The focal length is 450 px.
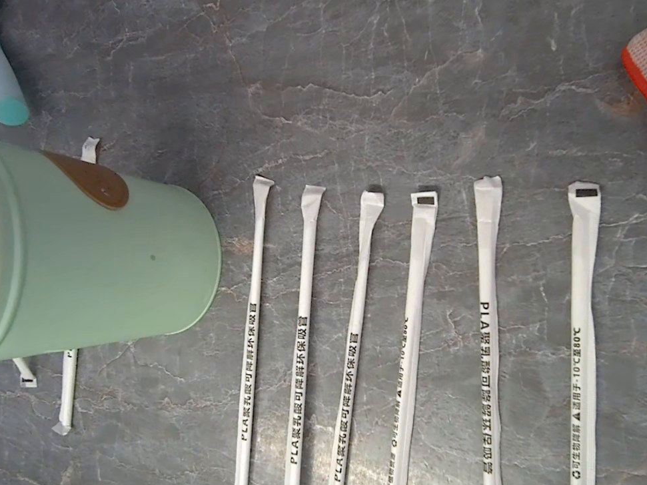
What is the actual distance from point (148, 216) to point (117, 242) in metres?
0.03

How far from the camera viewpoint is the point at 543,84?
0.24 meters

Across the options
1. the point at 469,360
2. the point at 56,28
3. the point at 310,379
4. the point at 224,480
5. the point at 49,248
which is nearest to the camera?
the point at 49,248

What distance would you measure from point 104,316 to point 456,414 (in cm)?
20.5

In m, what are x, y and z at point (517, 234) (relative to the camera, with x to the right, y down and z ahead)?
(0.107, -0.003, 0.242)

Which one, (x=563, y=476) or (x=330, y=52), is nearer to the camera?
(x=563, y=476)

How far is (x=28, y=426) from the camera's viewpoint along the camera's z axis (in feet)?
1.34

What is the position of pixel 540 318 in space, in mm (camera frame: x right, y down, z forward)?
(118, 39, 233)

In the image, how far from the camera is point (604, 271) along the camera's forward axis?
0.728ft

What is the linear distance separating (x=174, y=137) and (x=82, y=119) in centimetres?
10.1

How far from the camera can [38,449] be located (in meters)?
0.40

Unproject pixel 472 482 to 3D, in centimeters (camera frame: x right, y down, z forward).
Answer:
(8.6, 12.8, 24.1)

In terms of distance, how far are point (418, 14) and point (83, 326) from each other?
0.823 feet

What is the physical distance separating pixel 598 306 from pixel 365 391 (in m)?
0.14

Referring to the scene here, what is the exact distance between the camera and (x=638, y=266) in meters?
0.22

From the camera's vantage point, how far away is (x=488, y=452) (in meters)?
0.24

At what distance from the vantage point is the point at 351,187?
28.7cm

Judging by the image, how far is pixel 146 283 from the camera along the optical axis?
271 millimetres

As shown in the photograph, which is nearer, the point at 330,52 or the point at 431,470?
the point at 431,470

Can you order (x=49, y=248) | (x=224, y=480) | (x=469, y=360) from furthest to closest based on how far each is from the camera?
(x=224, y=480) > (x=469, y=360) > (x=49, y=248)

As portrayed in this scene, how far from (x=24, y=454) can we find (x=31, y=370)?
7.4cm

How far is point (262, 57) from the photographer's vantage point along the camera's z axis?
0.32m

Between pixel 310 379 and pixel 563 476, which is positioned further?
pixel 310 379
